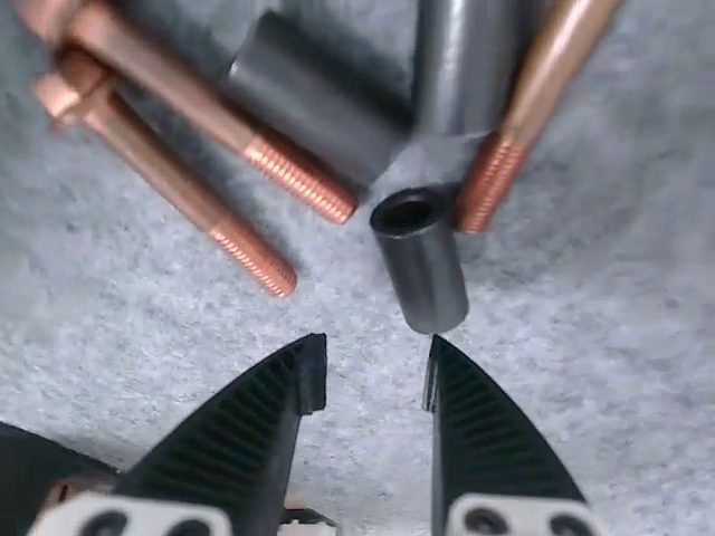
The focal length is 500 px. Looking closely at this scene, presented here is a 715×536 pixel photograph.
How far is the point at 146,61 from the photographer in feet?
0.315

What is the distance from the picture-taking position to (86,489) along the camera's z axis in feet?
0.796

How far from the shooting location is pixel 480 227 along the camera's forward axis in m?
0.119

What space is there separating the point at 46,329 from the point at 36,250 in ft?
0.130

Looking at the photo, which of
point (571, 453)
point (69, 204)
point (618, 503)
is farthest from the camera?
point (618, 503)

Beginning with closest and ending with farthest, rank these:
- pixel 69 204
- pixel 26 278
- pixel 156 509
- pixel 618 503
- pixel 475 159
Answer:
1. pixel 156 509
2. pixel 475 159
3. pixel 69 204
4. pixel 26 278
5. pixel 618 503

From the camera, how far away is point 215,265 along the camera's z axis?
0.146 meters

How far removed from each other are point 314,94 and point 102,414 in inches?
7.18

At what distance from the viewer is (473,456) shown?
0.289 feet

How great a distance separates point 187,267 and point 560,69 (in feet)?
0.362

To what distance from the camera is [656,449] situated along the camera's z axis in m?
0.186

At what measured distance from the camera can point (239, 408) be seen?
0.101 m

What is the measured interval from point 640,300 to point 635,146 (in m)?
0.049

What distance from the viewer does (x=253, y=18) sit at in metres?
0.100

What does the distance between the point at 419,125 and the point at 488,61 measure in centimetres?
1.8

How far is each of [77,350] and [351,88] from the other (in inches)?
5.83

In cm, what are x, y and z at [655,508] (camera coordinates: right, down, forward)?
(12.4, 10.4, 21.7)

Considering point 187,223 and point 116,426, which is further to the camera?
point 116,426

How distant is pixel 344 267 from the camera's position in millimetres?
142

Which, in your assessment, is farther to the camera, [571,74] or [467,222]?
[467,222]

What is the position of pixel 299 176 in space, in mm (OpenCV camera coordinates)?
(-15, -20, 113)

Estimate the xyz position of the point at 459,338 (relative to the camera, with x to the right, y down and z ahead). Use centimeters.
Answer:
(2.9, 2.2, 15.7)

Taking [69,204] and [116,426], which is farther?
[116,426]
